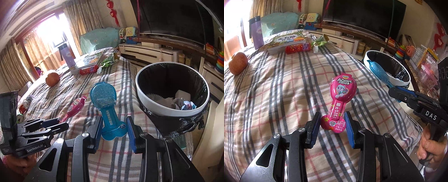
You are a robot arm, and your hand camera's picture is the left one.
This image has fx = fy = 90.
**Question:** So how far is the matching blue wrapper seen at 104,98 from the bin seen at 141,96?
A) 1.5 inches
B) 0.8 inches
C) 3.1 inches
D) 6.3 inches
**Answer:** C

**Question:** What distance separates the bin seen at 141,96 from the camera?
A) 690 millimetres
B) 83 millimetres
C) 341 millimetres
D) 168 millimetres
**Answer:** D

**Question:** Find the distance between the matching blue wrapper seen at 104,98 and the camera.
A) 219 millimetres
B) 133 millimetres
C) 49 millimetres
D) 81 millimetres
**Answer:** B

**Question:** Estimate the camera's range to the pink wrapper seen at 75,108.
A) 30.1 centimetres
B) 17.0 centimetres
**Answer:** B

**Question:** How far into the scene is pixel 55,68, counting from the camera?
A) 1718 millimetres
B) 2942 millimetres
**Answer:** B

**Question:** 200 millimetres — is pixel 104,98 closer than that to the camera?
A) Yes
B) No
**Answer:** A

